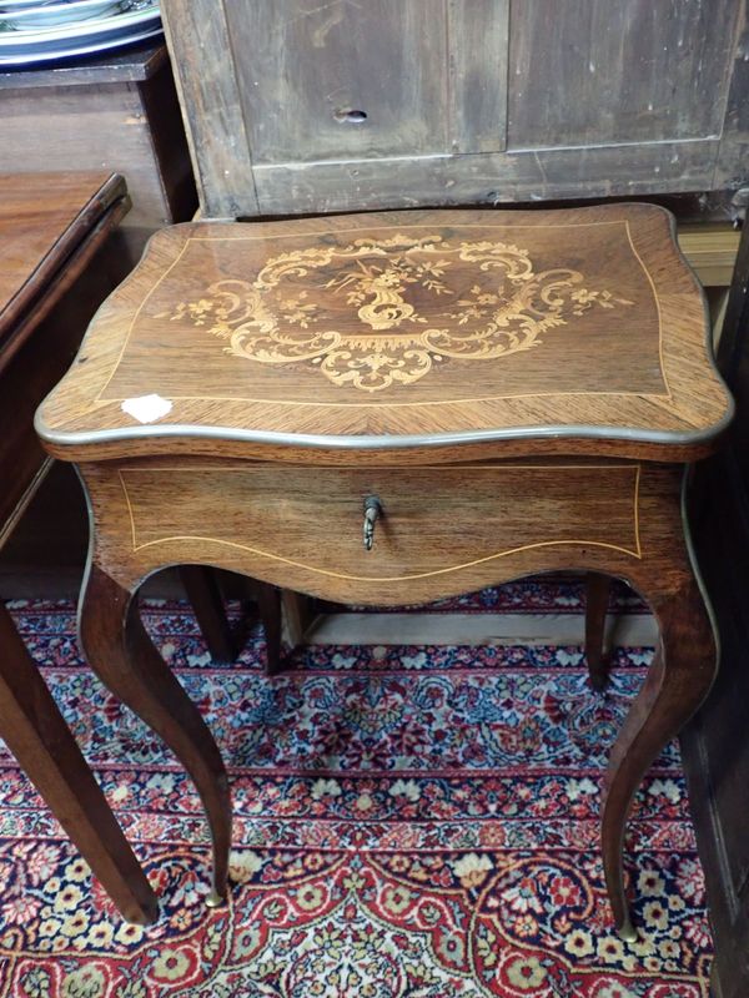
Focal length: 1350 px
With the serpentine table top at column 401, row 339 as zero, what's the depth of the spot at pixel column 255, row 159? Use cm. Roughly is fine.
~23 cm

Please report the distance between the lens and the spot at pixel column 282, row 842. Use cm. Roughly is fine.
~147 cm

Compute the depth of the spot at pixel column 34, row 62 in camera coordinates. Use cm. Roughly is fine.
~129 cm

Depth of the spot at pixel column 60, row 50 from the viewer? Use cm. Roughly is fine.
~129 cm

I'm wondering how far the spot at pixel column 60, row 50 is from the serpentine table top at column 401, row 339. Use cm. Roughly is fine.
~48 cm

What distance separates the spot at pixel column 282, row 842 from the spot at pixel column 255, row 159? Use cm. Roughly is fine.
~72 cm

